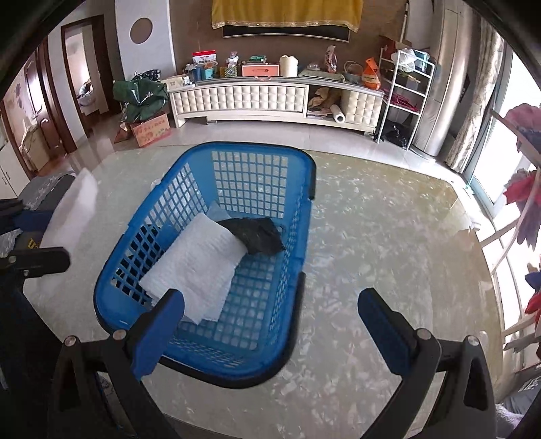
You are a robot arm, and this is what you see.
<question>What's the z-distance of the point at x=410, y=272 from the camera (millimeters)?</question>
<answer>295 mm</answer>
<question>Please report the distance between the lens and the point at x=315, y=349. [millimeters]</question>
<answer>230 mm</answer>
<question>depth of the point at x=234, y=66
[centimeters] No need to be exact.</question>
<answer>110 cm</answer>
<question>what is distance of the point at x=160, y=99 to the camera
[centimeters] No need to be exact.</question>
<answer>119 cm</answer>
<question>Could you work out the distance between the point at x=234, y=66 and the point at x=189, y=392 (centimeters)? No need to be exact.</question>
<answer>164 cm</answer>
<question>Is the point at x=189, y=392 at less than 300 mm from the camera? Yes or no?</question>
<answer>Yes</answer>
